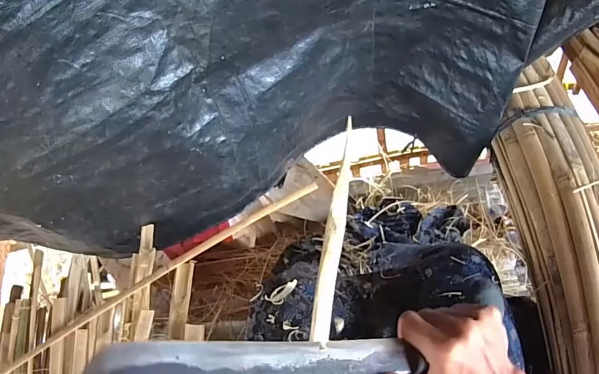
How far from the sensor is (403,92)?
29.11 inches

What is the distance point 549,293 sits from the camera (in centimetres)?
50.8

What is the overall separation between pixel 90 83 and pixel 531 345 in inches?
28.01

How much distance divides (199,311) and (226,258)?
176mm

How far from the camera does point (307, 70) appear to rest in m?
0.633

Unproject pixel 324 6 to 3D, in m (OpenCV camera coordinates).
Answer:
(0.036, -0.247, 0.519)

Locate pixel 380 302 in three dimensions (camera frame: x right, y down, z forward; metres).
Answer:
(0.130, 0.180, 0.620)

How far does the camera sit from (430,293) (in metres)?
0.580

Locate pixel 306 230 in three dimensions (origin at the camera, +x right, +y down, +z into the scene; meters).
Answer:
(0.021, 0.125, 1.185)

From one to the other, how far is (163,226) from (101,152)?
27.3 cm

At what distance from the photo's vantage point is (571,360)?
44.6 cm

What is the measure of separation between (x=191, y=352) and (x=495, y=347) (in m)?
0.255

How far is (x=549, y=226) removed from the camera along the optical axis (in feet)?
1.765

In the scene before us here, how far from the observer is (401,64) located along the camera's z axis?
68.9 cm

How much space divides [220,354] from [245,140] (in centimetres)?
42.3

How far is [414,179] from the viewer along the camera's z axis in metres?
1.224

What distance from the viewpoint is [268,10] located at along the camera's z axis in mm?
476
